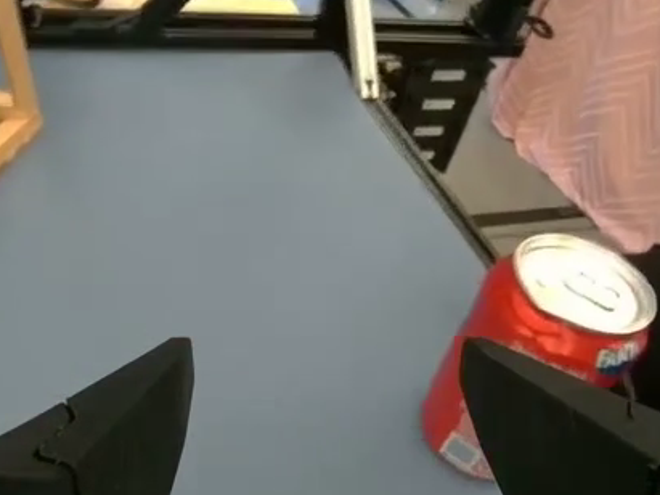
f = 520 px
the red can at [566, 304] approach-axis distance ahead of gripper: 0.09 m
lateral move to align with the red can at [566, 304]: Right: 0.10 m
